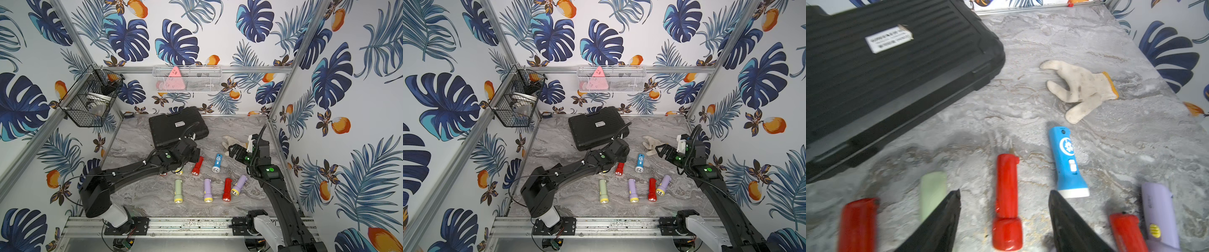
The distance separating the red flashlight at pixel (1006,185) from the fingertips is 132 mm.
